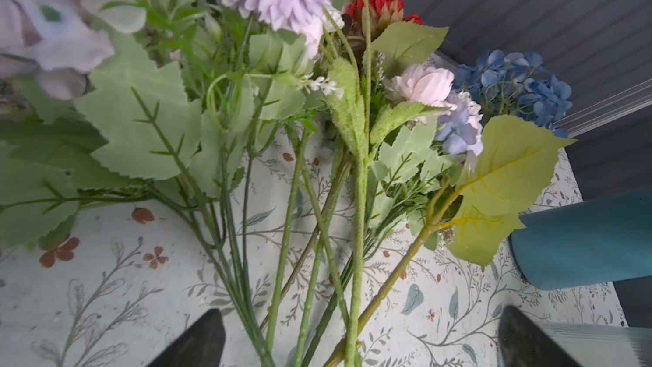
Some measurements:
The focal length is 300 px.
Operator: How far away along the pointing direction is the blue cylinder vase from the gripper fingertips (metres)?
Robot: 0.182
Operator: Left or right: where is the blue cylinder vase relative to the jaws?
Robot: right
